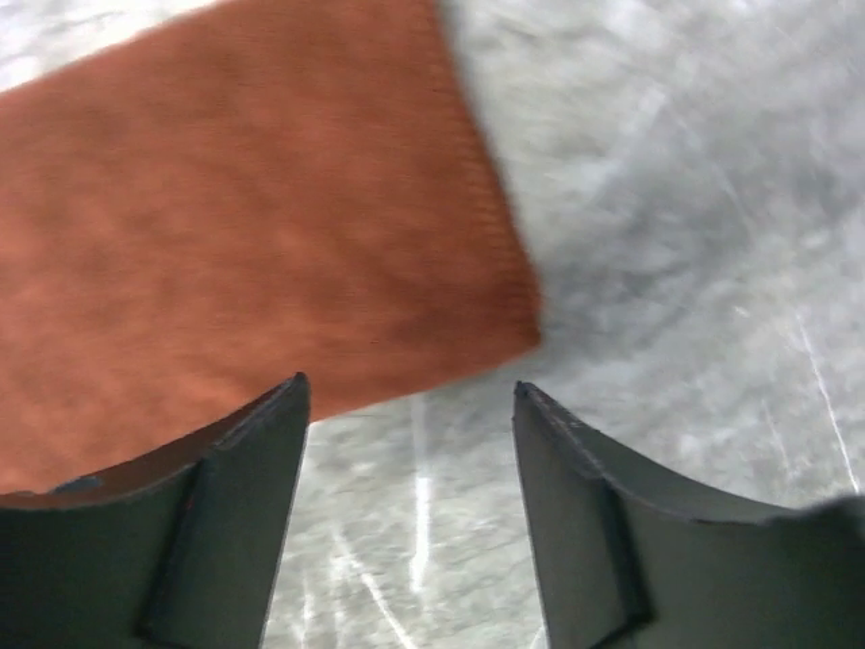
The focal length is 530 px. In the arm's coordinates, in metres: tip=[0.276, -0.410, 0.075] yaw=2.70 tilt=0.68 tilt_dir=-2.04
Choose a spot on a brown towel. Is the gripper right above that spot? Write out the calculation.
Brown towel: pixel (245, 230)
Going straight down, the gripper lands at: (413, 349)
Offset right in the picture ≈ -0.059 m
Offset up in the picture ≈ 0.043 m
Picture right, in the arm's axes = (cos(yaw), sin(yaw)) = (cos(2.70), sin(2.70)) = (-0.904, 0.427)
Picture up, in the arm's axes = (-sin(yaw), cos(yaw)) = (-0.427, -0.904)
Move = offset right * picture right + offset up * picture up = -0.059 * (-0.904, 0.427) + 0.043 * (-0.427, -0.904) = (0.035, -0.064) m
Target = tip + move = (0.276, -0.410) + (0.035, -0.064) = (0.311, -0.474) m
Length of the move = sqrt(0.035^2 + (-0.064)^2) = 0.073 m
Lined up (within 0.02 m)? 0.073 >= 0.02, so no
